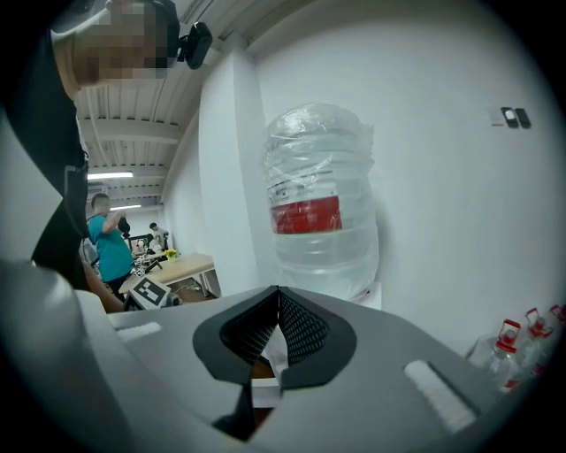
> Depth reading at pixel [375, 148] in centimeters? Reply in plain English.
About 42.0 cm from the camera.
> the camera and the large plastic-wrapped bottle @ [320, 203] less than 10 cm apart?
no
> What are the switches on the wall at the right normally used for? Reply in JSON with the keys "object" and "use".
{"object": "wall switches", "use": "turning lights or other electrical things on and off"}
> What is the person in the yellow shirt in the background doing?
The person standing in the background at the left is wearing a blue shirt, not a yellow one, and seems to be holding something dark.
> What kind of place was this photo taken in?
It was taken indoors, in a room with white walls and strip lights on the ceiling.
